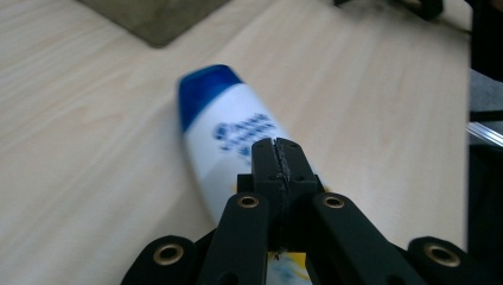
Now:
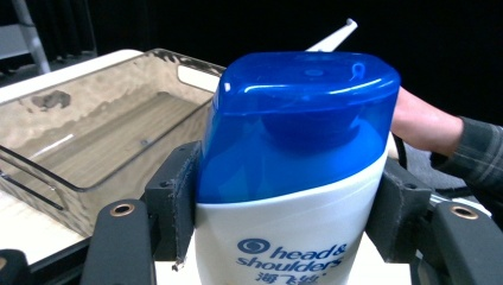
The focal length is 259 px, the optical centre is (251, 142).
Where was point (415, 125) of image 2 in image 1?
out of view
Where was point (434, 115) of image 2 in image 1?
out of view
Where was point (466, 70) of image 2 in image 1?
out of view
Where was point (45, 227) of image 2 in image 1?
[87, 20]
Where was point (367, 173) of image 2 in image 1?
moved
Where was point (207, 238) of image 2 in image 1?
moved
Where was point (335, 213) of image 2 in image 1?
moved
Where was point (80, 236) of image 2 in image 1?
[126, 35]
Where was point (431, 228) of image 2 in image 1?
on the gripper
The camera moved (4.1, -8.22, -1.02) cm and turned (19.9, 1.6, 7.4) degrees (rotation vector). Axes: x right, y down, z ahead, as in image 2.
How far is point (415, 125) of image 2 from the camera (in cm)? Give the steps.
Match in image 1: out of view, so can't triangulate
Estimated depth ~ 30.2 cm
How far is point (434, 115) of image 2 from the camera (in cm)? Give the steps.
Match in image 1: out of view, so can't triangulate
Estimated depth ~ 30.1 cm
